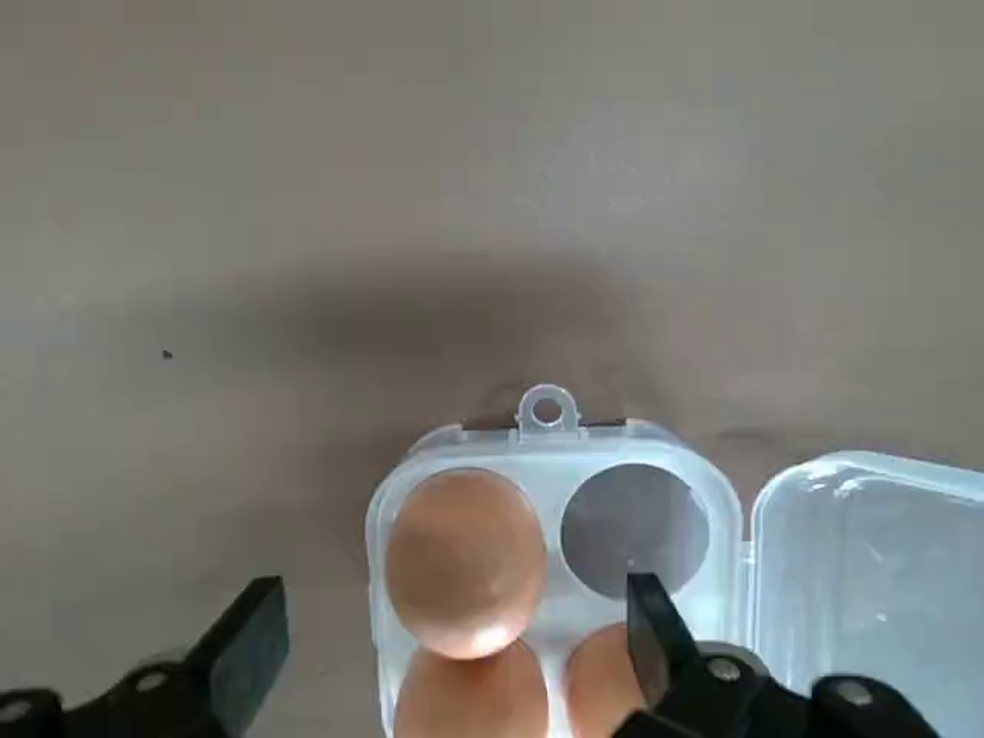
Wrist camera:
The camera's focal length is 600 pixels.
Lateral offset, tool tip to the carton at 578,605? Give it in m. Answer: right: 0.032 meters
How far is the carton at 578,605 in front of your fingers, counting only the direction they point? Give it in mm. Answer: roughly 11 millimeters
